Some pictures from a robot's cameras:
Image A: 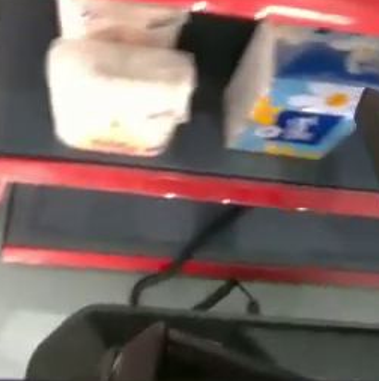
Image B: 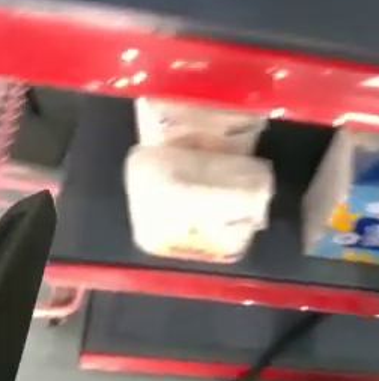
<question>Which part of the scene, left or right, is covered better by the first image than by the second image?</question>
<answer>Right.</answer>
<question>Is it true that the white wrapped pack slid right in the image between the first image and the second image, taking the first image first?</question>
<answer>Yes.</answer>
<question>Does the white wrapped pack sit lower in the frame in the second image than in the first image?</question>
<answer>Yes.</answer>
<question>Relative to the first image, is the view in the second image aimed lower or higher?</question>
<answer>Higher.</answer>
